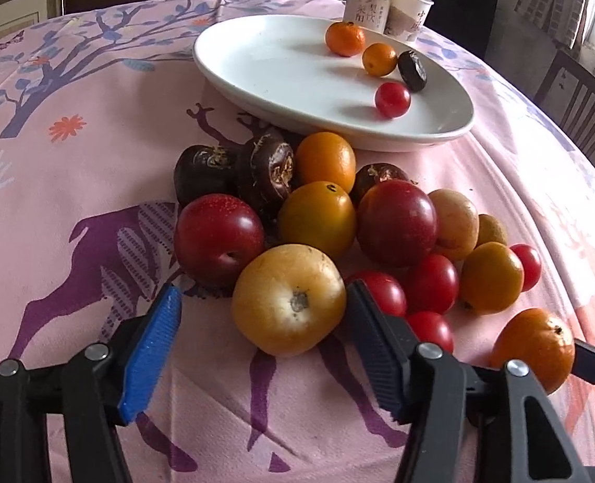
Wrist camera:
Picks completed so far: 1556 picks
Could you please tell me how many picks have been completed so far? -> 1556 picks
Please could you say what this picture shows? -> It shows a gripper reaching towards a pile of colourful round produce on a patterned tablecloth, with a white plate behind it.
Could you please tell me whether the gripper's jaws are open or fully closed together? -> Open
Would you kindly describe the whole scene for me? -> A table is covered with a pink cloth printed with purple animals and trees, and a pile of round red, orange, yellow-brown and dark produce sits on it. Behind the pile is a white plate holding a few small pieces, with cup-like containers beyond it. Two gripper fingers reach in from the bottom, on either side of a pale yellow-brown round item.
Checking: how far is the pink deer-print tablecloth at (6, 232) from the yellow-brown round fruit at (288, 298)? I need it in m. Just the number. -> 0.17
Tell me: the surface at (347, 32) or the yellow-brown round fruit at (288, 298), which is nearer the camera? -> yellow-brown round fruit at (288, 298)
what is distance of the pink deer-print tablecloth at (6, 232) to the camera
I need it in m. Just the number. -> 0.13
